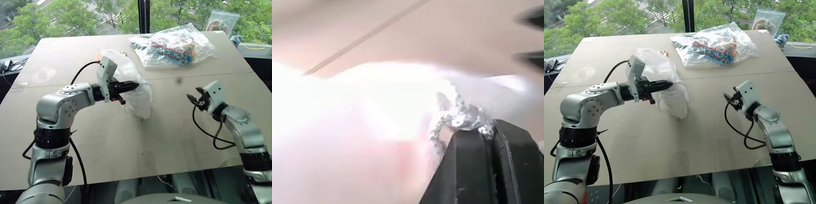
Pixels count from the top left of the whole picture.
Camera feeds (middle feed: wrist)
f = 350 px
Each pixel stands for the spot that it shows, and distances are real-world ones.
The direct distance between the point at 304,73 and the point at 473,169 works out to 19.2 cm.
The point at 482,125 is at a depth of 8.6 cm.
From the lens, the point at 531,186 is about 6.2 cm away.
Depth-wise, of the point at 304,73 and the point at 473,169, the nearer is the point at 473,169.
